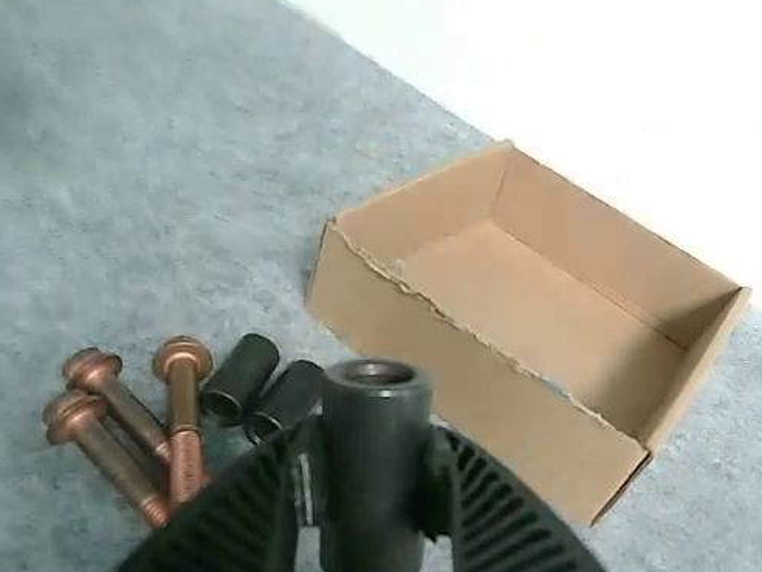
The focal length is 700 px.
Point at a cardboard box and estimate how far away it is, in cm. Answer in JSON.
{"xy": [567, 330], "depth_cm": 35.4}
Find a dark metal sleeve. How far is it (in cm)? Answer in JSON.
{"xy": [374, 400], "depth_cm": 11.0}
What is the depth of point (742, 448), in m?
0.33
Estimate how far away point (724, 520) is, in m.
0.29
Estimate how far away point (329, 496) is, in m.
0.12
